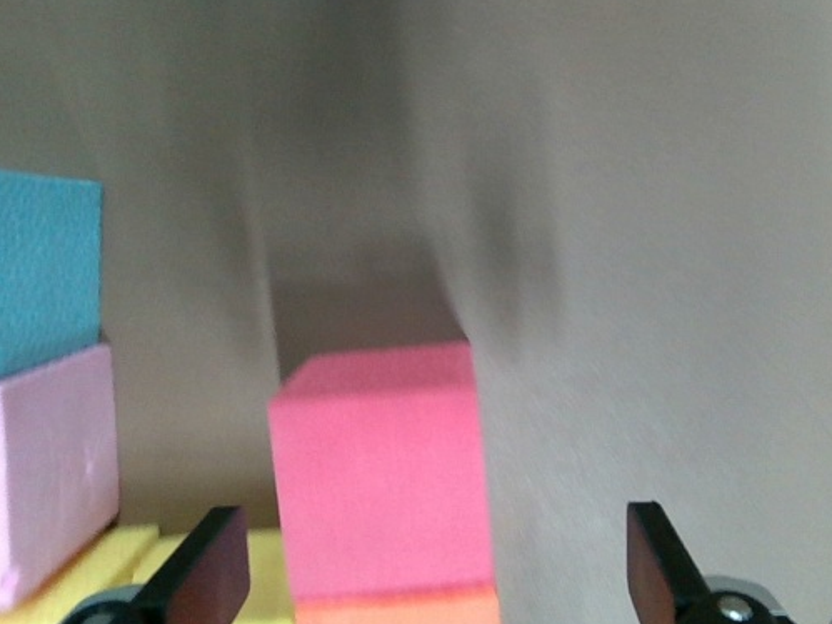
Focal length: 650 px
Operator: Up-down offset from the TCP line to the light blue block at (22,232), per the wrist camera?
Robot: up by 6.9 cm
Operator: Distance of the pink block at (30,439) from the gripper fingertips?
Robot: about 12.6 cm
Operator: The light blue block at (22,232) on the left side of the tool? (yes/no)
Robot: yes
